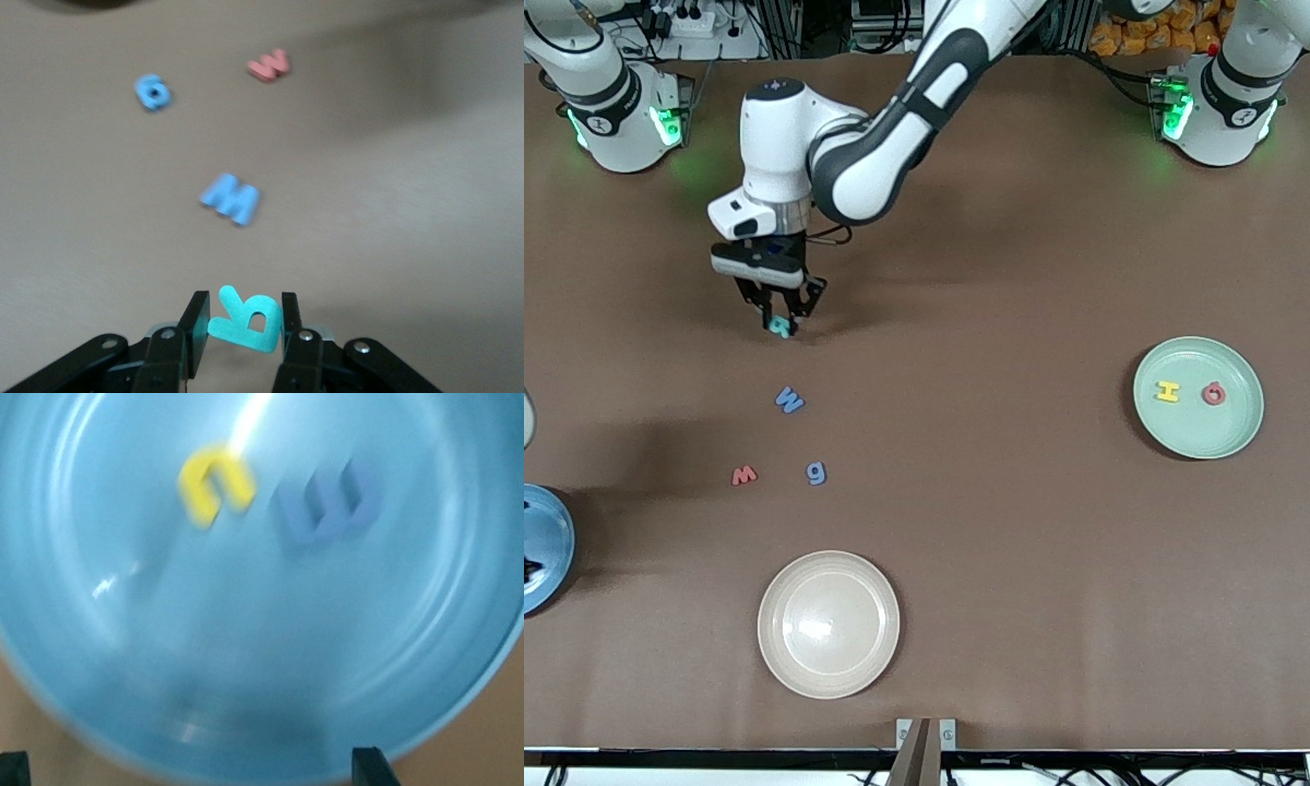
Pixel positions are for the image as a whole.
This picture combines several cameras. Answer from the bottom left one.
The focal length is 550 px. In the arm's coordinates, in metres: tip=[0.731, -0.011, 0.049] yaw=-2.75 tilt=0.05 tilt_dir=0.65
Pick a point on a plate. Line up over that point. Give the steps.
Plate: at (42, 430)
Going straight down, the gripper lands at: (204, 701)
Offset right in the picture ≈ -0.057 m
Offset up in the picture ≈ 0.101 m
Picture right, in the arm's axes = (cos(yaw), sin(yaw)) = (cos(-2.75), sin(-2.75)) = (-0.924, -0.382)
Picture up, in the arm's axes = (-sin(yaw), cos(yaw)) = (0.382, -0.924)
Move = offset right × picture right + offset up × picture up = -0.057 × (-0.924, -0.382) + 0.101 × (0.382, -0.924) = (0.091, -0.072) m
New position = tip + move = (0.731, -0.011) + (0.091, -0.072) = (0.822, -0.083) m
Distance to move = √(0.091² + (-0.072)²) = 0.116 m
Lined up before the move (within 0.02 m)? 0.116 ≥ 0.02, so no
